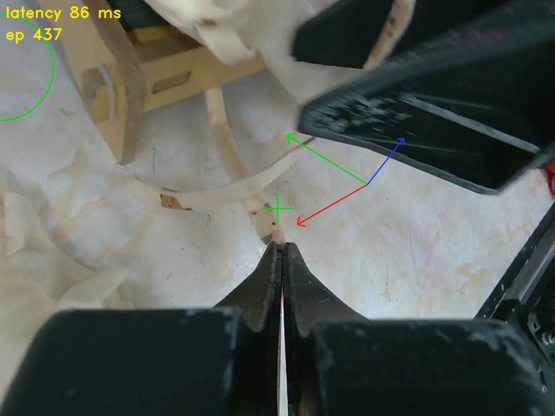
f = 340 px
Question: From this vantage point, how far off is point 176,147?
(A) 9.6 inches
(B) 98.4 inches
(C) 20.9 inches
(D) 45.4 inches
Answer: (A) 9.6 inches

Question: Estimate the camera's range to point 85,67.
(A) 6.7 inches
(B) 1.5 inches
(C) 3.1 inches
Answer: (A) 6.7 inches

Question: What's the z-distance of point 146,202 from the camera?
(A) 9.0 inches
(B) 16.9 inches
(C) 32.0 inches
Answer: (A) 9.0 inches

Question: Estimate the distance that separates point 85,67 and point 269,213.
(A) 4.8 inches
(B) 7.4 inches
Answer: (A) 4.8 inches

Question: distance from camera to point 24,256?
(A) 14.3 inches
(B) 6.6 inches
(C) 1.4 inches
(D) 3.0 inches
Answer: (B) 6.6 inches

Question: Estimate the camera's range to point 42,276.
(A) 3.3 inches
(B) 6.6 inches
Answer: (B) 6.6 inches

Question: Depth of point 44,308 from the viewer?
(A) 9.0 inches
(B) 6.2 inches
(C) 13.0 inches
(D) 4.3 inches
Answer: (B) 6.2 inches

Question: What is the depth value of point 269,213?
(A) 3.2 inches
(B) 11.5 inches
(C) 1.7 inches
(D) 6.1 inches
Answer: (D) 6.1 inches

